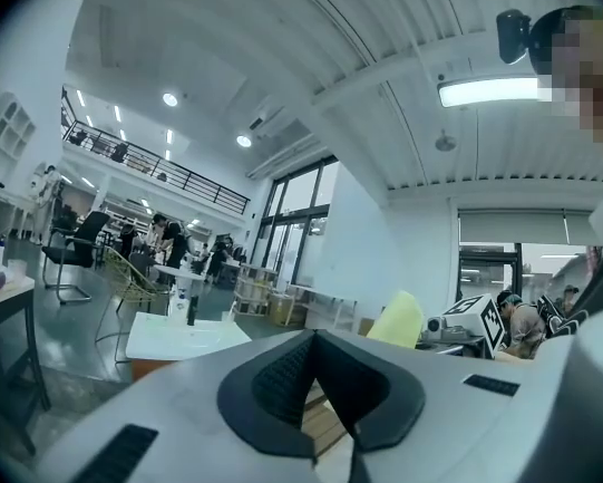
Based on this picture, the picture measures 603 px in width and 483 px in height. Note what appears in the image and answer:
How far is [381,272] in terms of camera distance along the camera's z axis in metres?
2.39

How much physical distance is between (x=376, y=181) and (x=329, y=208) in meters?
1.44

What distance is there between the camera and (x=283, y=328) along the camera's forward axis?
2.53m

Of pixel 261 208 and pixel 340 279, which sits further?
pixel 261 208

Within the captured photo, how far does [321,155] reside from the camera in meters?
4.72

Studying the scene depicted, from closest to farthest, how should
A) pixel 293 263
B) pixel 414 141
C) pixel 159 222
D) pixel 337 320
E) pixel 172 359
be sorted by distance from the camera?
pixel 172 359 → pixel 414 141 → pixel 337 320 → pixel 159 222 → pixel 293 263

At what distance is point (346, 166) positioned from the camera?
6.767 ft

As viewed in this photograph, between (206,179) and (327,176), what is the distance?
4.39 meters

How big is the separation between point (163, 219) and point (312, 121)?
298.7cm

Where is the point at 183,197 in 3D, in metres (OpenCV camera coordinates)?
(-4.054, -1.512, 5.102)

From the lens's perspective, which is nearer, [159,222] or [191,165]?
[159,222]

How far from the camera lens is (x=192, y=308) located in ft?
2.67

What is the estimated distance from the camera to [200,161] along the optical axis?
5300 millimetres

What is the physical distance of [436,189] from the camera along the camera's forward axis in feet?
6.68

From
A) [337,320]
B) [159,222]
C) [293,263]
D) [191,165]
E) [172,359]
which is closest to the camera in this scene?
[172,359]

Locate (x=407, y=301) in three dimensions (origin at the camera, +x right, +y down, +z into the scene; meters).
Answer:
(0.113, 0.064, 0.155)

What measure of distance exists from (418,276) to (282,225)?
3941 millimetres

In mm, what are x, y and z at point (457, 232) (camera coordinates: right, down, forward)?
(2106, -142, 1769)

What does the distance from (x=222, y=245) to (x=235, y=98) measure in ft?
13.13

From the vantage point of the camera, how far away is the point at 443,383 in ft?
0.12

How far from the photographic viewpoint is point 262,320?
2670 millimetres

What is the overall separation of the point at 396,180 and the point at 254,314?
10.895 ft

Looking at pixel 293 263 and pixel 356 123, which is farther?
pixel 293 263
